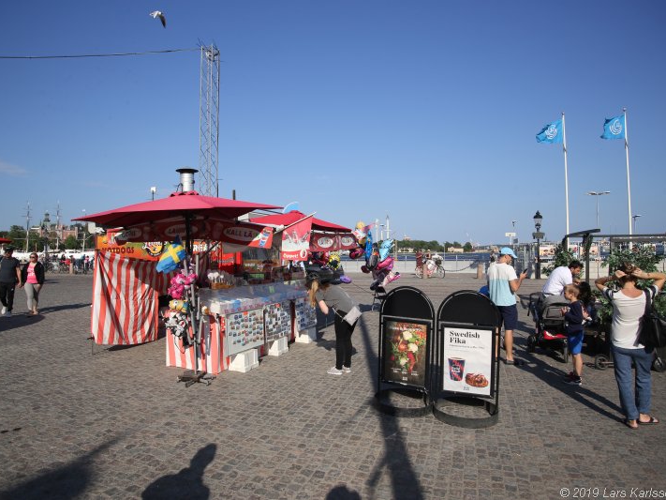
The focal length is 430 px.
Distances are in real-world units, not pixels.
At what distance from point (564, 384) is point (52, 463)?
624 cm

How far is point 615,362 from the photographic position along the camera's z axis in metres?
4.67

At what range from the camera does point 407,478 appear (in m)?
3.60

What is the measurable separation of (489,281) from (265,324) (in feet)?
12.7

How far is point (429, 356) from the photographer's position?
5.10 metres

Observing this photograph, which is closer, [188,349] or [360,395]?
[360,395]

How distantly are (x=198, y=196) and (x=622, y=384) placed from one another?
5.85 metres

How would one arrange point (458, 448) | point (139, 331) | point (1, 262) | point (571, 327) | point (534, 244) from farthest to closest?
point (534, 244) → point (1, 262) → point (139, 331) → point (571, 327) → point (458, 448)

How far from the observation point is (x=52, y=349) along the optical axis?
8.08 meters

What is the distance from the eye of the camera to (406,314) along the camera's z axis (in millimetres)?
5185

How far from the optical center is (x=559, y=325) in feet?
24.5

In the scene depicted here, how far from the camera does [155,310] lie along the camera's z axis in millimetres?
8906

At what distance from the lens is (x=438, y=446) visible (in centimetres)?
421

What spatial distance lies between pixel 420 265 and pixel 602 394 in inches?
904

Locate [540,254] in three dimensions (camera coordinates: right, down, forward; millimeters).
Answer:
(11870, 278, 24747)

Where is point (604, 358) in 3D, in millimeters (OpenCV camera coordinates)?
(4458, 1788, 7102)

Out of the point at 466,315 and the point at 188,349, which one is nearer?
the point at 466,315

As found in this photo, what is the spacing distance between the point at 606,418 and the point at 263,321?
16.3 ft

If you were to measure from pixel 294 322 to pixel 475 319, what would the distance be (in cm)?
452

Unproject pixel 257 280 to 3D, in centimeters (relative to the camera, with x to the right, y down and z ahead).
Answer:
(-153, 63, 858)

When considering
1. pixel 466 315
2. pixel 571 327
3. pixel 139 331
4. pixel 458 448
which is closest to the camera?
pixel 458 448

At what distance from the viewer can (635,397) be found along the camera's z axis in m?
4.85

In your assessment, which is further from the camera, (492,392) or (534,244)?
(534,244)
